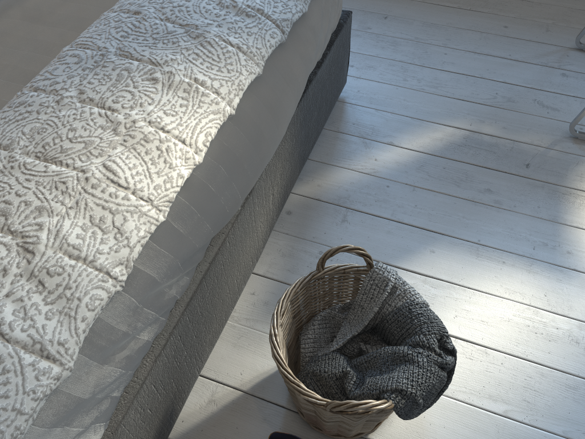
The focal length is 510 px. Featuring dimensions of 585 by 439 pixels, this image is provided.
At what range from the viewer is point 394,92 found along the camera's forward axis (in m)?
1.88

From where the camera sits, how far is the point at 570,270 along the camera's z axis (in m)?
1.40

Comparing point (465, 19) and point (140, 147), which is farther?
point (465, 19)

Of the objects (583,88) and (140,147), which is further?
(583,88)

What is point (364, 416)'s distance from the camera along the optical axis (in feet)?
3.04

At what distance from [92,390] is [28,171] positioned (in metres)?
0.37

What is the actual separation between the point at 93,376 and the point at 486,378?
35.6 inches

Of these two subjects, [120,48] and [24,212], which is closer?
[24,212]

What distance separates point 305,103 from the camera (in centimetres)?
141

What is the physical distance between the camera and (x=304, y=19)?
1.27 meters

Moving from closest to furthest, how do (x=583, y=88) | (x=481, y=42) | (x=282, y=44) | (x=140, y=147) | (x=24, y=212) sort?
(x=24, y=212) < (x=140, y=147) < (x=282, y=44) < (x=583, y=88) < (x=481, y=42)

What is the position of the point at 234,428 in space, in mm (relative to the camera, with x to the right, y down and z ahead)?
(-132, 456, 1154)

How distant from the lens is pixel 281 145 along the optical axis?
132cm

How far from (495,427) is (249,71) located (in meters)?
0.95

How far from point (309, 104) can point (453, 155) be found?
542mm

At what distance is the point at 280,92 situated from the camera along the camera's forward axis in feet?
3.76

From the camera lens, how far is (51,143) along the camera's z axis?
0.86 metres

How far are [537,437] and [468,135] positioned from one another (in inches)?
39.0

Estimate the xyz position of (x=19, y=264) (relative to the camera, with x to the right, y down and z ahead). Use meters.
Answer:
(-0.39, 0.05, 0.73)

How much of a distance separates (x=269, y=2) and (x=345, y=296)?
703 millimetres

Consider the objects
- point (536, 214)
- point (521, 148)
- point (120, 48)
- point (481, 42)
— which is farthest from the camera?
point (481, 42)

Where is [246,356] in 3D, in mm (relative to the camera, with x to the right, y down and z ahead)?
(-114, 318, 1256)

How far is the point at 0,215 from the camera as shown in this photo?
77 centimetres
